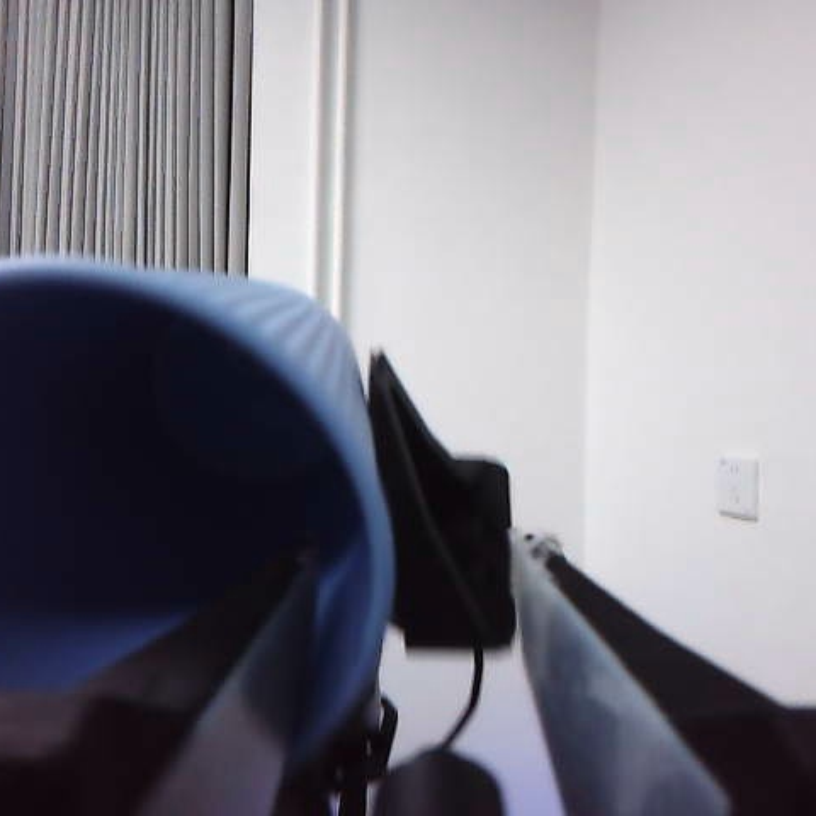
Seen from the camera, is the motion left or right when the hand shifts sideways from where the ribbed blue cup located at [73, 475] is to where the black block located at [447, 527] is?
right

A person faces the camera. To push the black block located at [447, 527] toward the ribbed blue cup located at [73, 475], which way should they slide it, their right or left?
right

Compared with the black block located at [447, 527], does the ribbed blue cup located at [73, 475] need the focus ring turned more toward infinity?
no

